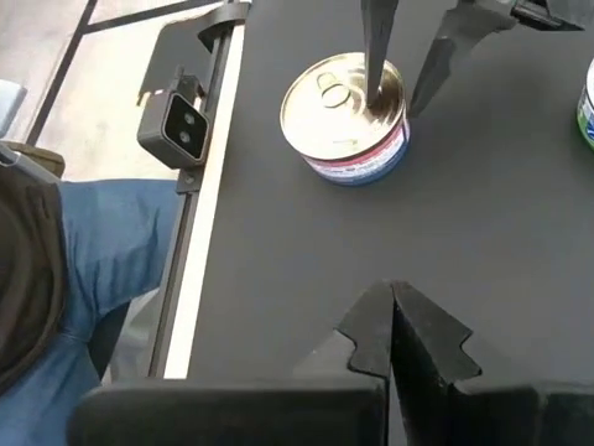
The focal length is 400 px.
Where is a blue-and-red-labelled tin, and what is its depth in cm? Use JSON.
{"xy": [348, 138], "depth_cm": 25.3}
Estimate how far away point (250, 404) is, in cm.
3.4
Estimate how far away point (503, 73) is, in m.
0.292
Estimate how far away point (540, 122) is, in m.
0.269
